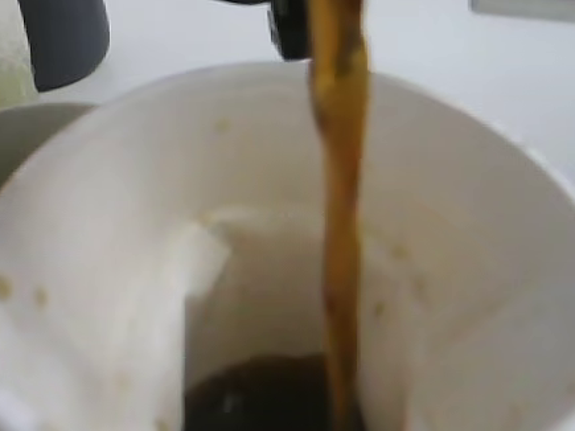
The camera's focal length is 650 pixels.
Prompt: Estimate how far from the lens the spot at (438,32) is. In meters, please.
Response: 0.465 meters

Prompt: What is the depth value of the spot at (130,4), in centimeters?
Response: 51.5 centimeters

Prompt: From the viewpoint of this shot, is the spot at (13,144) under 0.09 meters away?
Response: no

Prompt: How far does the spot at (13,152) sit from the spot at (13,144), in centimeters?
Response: 0.3 centimeters

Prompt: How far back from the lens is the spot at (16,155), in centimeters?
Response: 22.1 centimeters

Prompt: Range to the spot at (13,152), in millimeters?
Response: 220 millimeters

